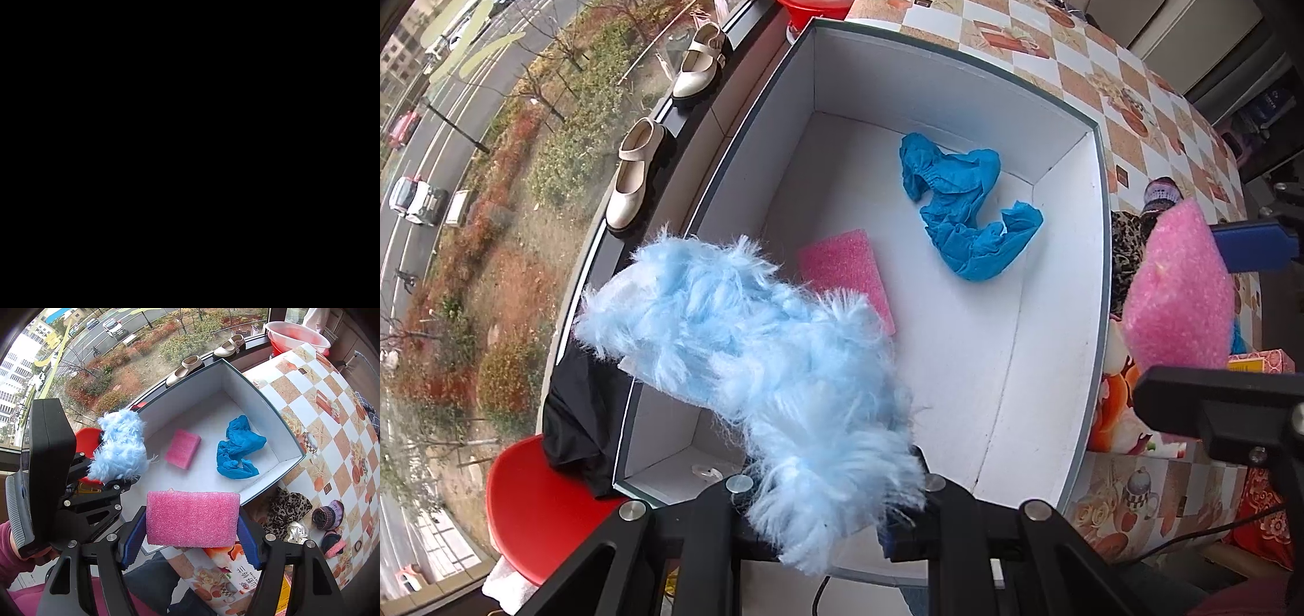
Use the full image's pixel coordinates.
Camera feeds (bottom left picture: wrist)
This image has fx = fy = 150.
[request] How far is the pink rectangular foam sponge at (192, 518) from me, looking through this camera?
[reply] About 10.2 cm
[request] What is the depth separation between point (281, 515) and point (246, 509), the farther of the two?
[reply] About 5.4 cm
[request] Are the camera and the floral printed tissue box at (242, 573) separated by more than 8 cm? (Y/N)
[reply] Y
[request] How far from the camera would you say point (176, 531) is?
[reply] About 10.1 cm
[request] Find the real distance, not the image one, between point (290, 437) and the pink rectangular foam sponge at (192, 518).
[reply] About 17.8 cm
[request] How far does point (290, 437) lie from the point of view of this shot?
[reply] About 17.2 cm
[request] What depth does the camera see point (205, 428) at?
[reply] About 28.7 cm
[request] Depth-wise, point (236, 463) or point (124, 465): which comes first?
[reply] Point (124, 465)
